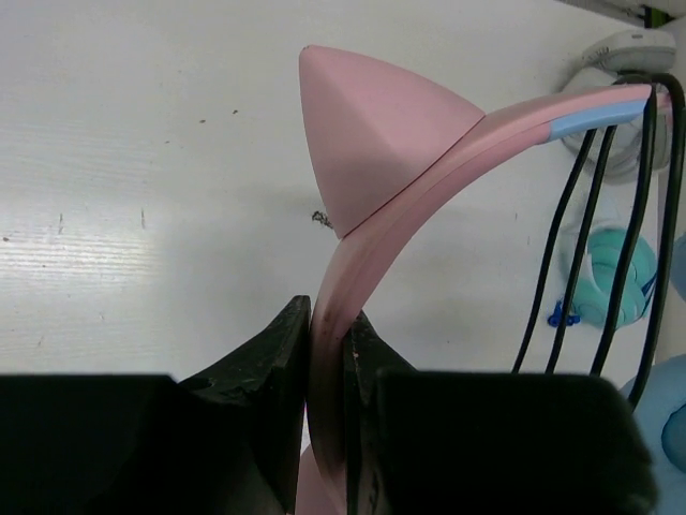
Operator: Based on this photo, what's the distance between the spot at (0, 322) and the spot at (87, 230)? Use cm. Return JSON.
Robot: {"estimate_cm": 9.9}
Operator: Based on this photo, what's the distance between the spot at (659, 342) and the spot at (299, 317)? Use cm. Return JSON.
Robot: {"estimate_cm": 74.5}
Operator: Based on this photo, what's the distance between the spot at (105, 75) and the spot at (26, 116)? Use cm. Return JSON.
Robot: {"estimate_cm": 7.2}
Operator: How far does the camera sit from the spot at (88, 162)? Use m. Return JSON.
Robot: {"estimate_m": 0.363}
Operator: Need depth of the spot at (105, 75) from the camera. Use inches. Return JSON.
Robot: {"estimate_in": 14.4}
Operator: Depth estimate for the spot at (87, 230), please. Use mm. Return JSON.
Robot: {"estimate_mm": 363}
